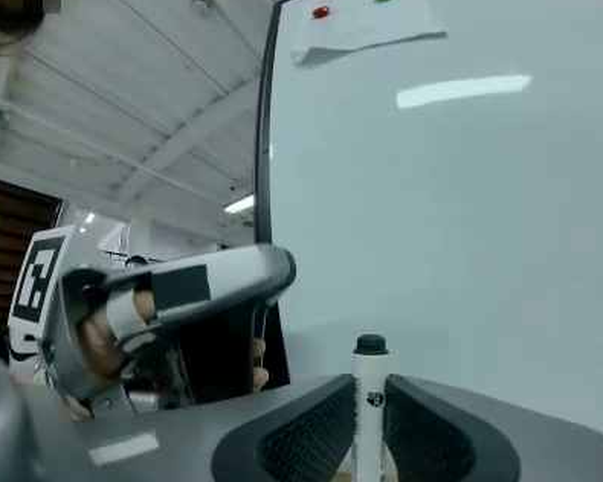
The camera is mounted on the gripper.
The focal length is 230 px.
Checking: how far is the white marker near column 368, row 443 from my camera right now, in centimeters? The depth of the white marker near column 368, row 443 is 8.4 centimeters.
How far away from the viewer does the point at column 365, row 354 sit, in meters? The estimated depth of the point at column 365, row 354 from the camera is 0.093 meters.
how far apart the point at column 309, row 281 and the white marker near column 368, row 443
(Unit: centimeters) The real-world distance between the point at column 309, row 281 and the white marker near column 368, row 443 is approximately 13.2 centimeters.
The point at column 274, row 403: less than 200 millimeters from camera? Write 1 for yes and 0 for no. 1
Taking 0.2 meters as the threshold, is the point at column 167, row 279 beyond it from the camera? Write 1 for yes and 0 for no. 0
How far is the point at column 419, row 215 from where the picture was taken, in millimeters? The distance from the camera to the point at column 419, row 215 is 162 millimeters.
